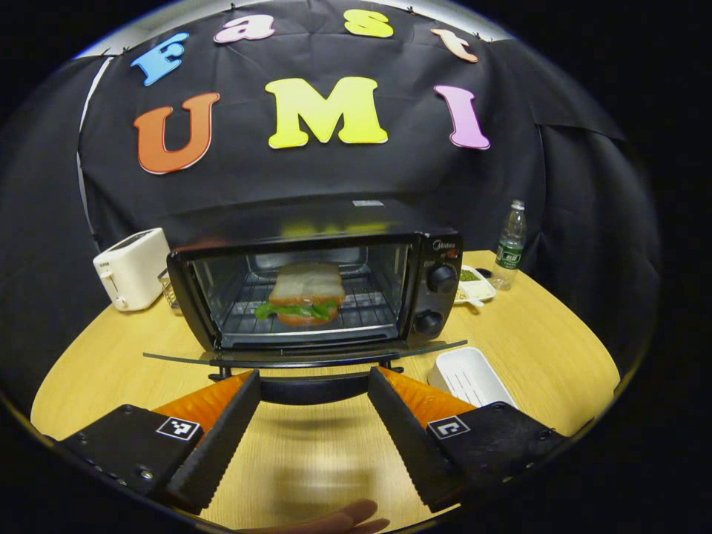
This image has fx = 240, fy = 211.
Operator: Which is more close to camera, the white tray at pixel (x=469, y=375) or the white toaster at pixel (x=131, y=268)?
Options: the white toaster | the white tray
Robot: the white tray
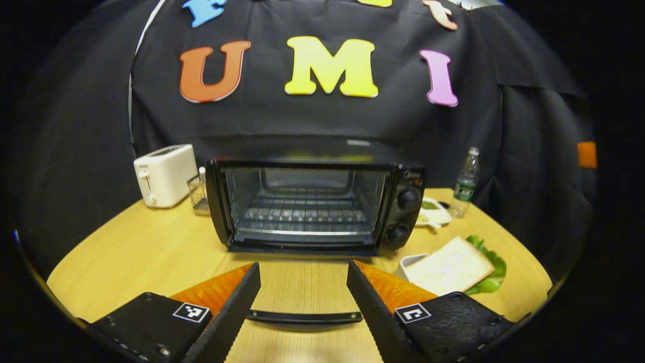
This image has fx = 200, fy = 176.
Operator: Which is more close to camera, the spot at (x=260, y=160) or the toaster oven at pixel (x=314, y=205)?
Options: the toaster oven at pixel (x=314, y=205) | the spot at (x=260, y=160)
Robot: the spot at (x=260, y=160)
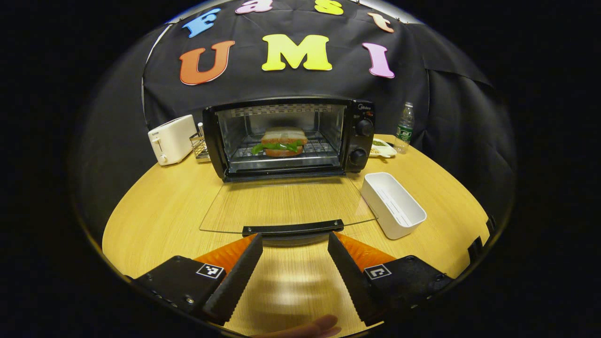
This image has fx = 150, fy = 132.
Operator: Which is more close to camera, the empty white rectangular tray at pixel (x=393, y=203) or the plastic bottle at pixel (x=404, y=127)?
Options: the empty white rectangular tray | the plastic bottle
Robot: the empty white rectangular tray
